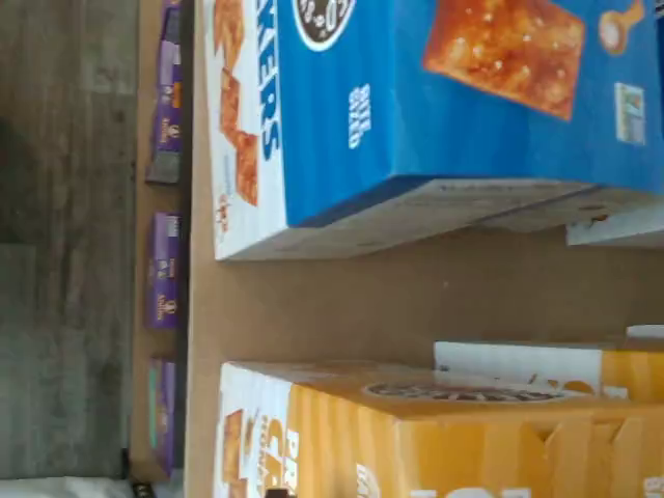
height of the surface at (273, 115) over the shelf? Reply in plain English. Measured up from the shelf, the surface at (273, 115) is at 12.7 cm.
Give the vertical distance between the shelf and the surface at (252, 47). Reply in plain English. The surface at (252, 47) is 10.6 cm above the shelf.
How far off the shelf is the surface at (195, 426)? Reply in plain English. Relative to the shelf, the height of the surface at (195, 426) is 0.0 cm.
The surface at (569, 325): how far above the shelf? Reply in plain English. Measured up from the shelf, the surface at (569, 325) is at 0.0 cm.
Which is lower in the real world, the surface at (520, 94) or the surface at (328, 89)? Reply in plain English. Of the surface at (520, 94) and the surface at (328, 89), the surface at (328, 89) is lower.
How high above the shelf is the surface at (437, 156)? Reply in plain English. The surface at (437, 156) is 21.4 cm above the shelf.
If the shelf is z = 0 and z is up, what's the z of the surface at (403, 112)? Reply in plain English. Measured up from the shelf, the surface at (403, 112) is at 21.2 cm.
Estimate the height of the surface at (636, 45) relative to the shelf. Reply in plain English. Measured up from the shelf, the surface at (636, 45) is at 21.6 cm.
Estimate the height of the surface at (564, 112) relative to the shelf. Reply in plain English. The surface at (564, 112) is 21.7 cm above the shelf.
